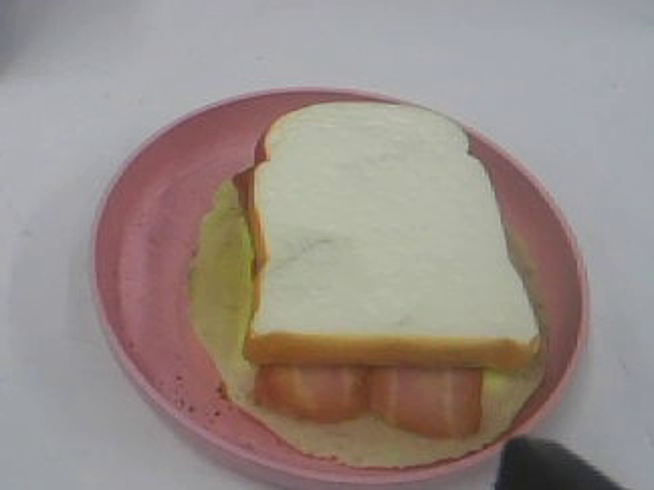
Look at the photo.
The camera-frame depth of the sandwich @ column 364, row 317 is 38 cm.
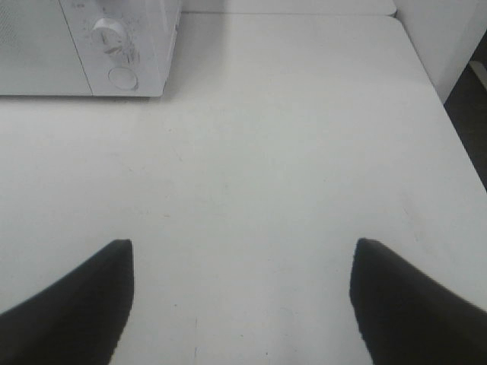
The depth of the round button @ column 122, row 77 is 49 cm.
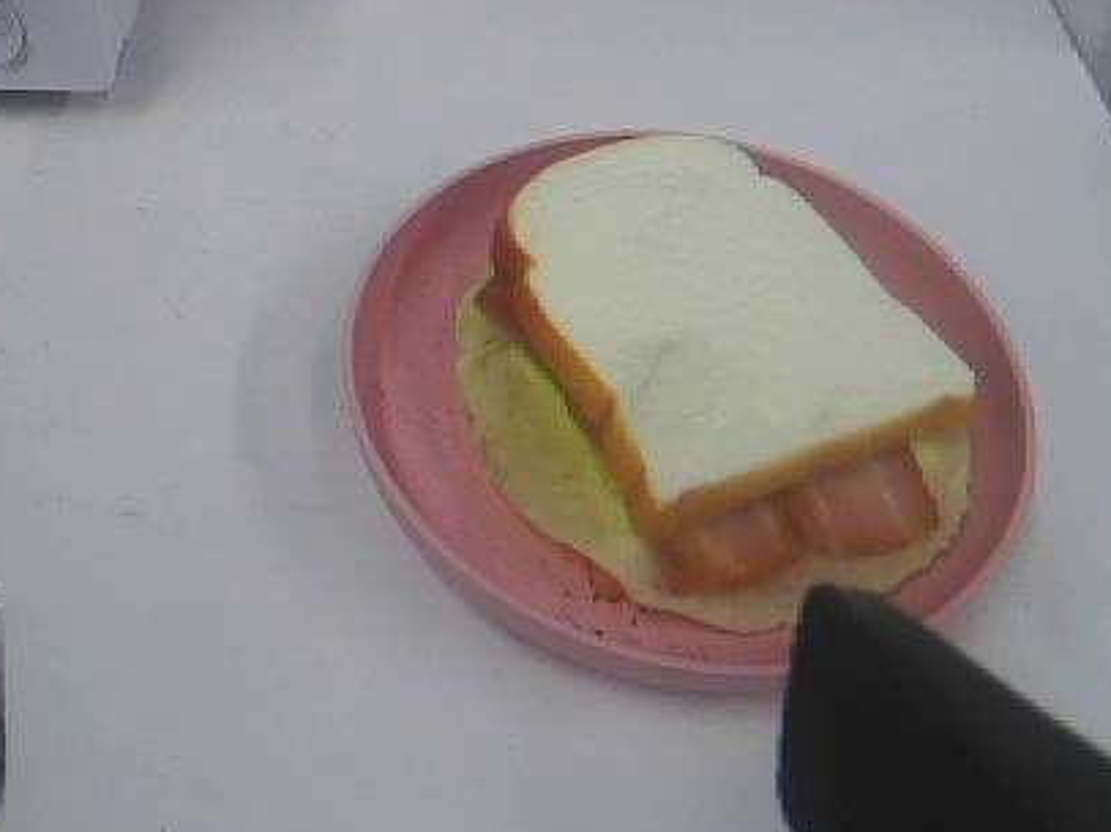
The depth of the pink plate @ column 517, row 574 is 40 cm.
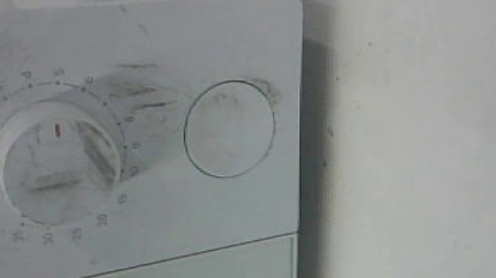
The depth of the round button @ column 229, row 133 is 25 cm.
